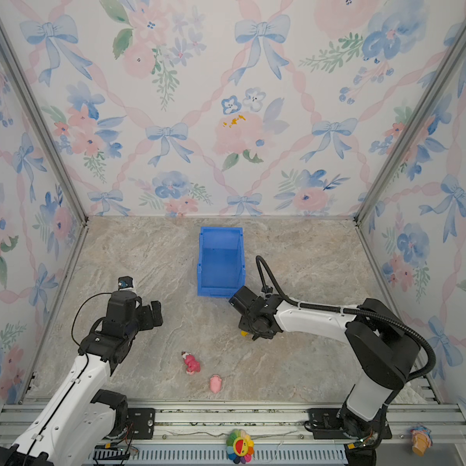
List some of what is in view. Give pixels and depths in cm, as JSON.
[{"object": "small pink toy", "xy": [216, 383], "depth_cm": 80.5}, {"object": "pink red toy figure", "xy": [192, 366], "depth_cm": 81.9}]
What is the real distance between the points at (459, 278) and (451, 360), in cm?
23.2
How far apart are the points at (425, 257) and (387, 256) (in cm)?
18.2
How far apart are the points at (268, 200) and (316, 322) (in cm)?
73.1
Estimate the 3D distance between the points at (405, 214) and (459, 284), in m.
0.31
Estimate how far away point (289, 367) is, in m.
0.85
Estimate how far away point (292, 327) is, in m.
0.63
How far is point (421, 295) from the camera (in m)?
0.92
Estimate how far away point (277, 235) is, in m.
1.17
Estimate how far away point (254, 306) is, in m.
0.73
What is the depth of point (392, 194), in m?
1.06
